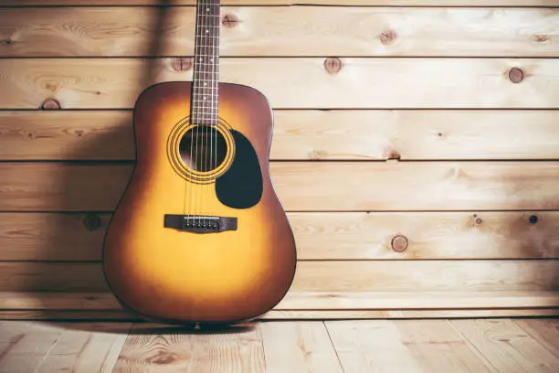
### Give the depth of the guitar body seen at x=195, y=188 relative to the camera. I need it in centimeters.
Its depth is about 161.5 cm.

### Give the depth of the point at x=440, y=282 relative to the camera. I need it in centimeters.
Its depth is about 183.4 cm.

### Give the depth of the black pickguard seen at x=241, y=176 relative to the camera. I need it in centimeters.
Its depth is about 162.4 cm.

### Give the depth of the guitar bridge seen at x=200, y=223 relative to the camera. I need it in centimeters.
Its depth is about 160.6 cm.

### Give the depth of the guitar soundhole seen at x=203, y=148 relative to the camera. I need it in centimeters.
Its depth is about 165.6 cm.

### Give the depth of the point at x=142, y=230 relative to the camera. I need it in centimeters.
Its depth is about 160.1 cm.

